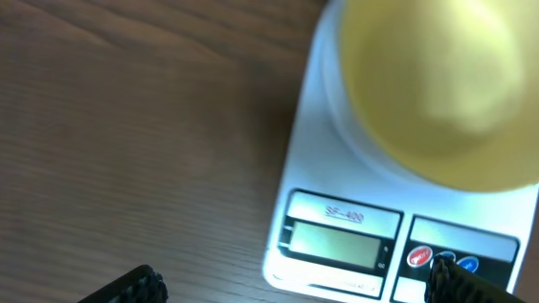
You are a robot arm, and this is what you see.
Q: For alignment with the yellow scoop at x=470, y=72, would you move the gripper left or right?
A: Pretty sure it's right.
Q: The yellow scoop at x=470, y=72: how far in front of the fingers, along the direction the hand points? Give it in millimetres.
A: The yellow scoop at x=470, y=72: 104 millimetres.
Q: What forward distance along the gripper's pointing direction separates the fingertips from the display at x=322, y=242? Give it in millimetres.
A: About 75 millimetres, forward only.
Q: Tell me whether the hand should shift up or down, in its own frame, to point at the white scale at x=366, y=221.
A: For pointing at the white scale at x=366, y=221, the required vertical shift in the gripper's own frame is down.
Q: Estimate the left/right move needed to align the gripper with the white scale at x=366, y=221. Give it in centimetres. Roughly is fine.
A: Looks like 4 centimetres to the right.
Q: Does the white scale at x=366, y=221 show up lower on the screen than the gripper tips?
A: No.
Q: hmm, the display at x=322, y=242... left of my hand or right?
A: I'm going with right.
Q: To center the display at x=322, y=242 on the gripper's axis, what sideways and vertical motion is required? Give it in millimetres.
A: Aligning the claw with the display at x=322, y=242 in the gripper's own frame takes 16 millimetres to the right and 45 millimetres down.
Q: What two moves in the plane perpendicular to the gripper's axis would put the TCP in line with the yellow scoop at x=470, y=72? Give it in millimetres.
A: Move 95 millimetres to the right and 48 millimetres up.
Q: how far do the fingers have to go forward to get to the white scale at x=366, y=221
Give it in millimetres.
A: That'd be 80 millimetres.
